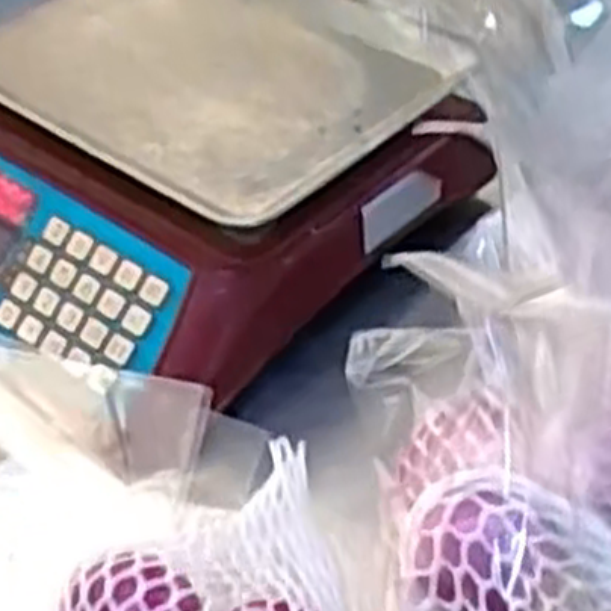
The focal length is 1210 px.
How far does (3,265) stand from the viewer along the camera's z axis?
2.459 feet

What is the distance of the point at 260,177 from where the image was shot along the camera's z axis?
70.0 cm

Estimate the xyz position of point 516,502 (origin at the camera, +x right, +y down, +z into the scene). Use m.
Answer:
(0.091, 0.085, 0.520)

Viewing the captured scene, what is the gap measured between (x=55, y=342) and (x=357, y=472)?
19.6 cm

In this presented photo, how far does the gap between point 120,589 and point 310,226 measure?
0.871 feet

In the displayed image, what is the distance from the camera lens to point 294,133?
748mm

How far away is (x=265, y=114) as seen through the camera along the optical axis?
0.747m

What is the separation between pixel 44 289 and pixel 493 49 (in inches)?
12.31

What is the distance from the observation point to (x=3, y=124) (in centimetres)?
78.0

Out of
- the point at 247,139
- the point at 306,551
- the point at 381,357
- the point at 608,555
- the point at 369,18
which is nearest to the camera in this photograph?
the point at 608,555

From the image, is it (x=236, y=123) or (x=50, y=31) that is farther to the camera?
(x=50, y=31)

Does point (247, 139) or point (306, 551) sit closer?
point (306, 551)

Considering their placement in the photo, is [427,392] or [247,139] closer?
[427,392]

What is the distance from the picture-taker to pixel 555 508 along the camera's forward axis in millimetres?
515

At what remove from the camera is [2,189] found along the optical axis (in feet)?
2.558

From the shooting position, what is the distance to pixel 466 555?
20.27 inches

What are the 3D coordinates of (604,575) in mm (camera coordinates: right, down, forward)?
(126, 114, 510)

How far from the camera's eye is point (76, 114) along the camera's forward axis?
0.764 metres

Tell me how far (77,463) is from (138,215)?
0.151 meters

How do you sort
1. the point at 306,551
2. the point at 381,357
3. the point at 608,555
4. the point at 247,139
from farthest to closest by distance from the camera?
the point at 247,139 → the point at 381,357 → the point at 306,551 → the point at 608,555

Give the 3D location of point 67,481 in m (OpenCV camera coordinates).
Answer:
(-0.137, 0.101, 0.686)

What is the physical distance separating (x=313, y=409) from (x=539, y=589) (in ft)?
0.822

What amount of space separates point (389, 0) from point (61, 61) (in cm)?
23.4
